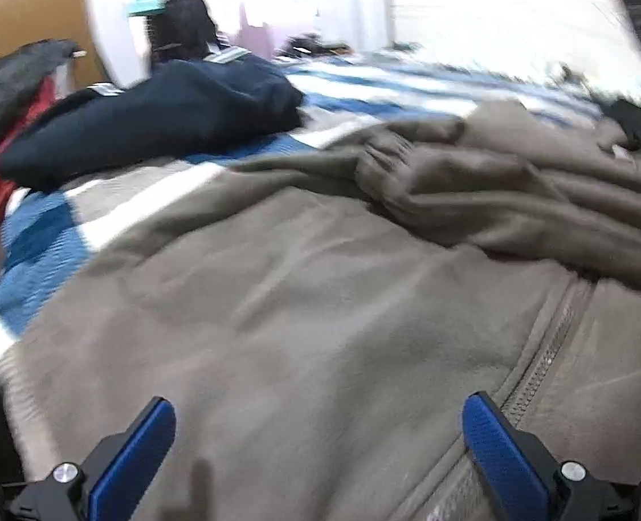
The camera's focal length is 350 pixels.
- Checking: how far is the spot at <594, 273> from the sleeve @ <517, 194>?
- 7.8cm
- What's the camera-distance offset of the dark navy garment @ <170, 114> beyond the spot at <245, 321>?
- 33.1cm
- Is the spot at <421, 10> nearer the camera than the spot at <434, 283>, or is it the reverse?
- The spot at <434, 283>
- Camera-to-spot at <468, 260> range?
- 19.4cm
